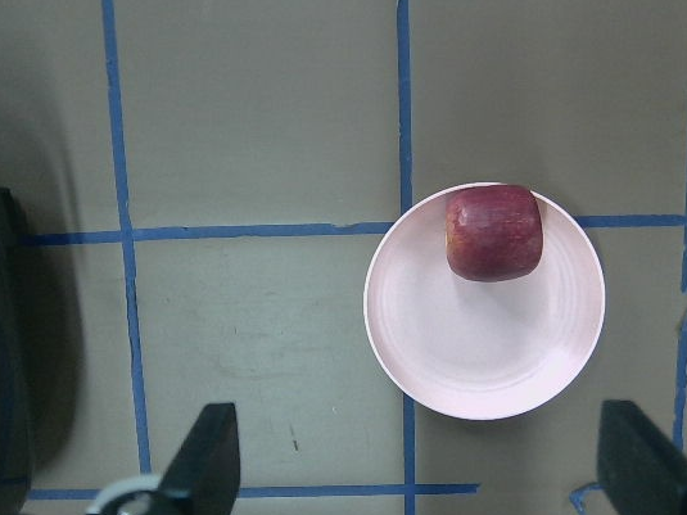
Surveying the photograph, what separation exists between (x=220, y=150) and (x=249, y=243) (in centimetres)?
8.1

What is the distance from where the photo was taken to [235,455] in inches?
5.69

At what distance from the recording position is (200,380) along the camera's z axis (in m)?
0.536

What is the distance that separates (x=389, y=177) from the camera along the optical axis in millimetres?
505

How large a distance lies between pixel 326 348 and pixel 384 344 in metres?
0.055

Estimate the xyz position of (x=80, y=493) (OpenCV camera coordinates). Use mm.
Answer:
(-241, 217, 556)

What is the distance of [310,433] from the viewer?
53.7cm

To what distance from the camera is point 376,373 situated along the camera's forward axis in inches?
20.72

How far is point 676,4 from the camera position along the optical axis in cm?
47.4

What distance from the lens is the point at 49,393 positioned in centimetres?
54.6

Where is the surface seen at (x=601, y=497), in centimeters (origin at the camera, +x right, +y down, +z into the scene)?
(23.4, 21.8, 52.8)

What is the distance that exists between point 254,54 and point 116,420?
34.2 centimetres

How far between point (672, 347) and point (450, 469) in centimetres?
22.3

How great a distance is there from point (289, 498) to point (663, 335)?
0.362 m

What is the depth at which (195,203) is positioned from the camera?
51.7 cm

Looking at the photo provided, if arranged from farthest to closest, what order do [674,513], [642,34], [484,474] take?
1. [484,474]
2. [642,34]
3. [674,513]

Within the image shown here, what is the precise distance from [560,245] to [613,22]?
18.5cm

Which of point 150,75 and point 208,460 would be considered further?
point 150,75

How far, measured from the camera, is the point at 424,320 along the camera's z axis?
0.511 m

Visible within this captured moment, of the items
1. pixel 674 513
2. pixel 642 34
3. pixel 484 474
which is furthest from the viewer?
pixel 484 474

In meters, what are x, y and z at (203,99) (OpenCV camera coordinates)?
(-0.115, -0.131, 0.507)

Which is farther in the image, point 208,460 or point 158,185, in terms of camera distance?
point 158,185

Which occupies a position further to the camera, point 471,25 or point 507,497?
point 507,497
